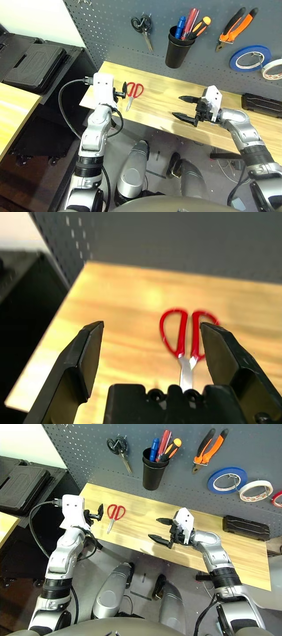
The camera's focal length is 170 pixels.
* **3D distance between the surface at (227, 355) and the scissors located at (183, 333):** 18.0 cm
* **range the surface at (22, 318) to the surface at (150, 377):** 48.8 cm
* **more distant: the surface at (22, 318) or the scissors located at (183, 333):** the surface at (22, 318)
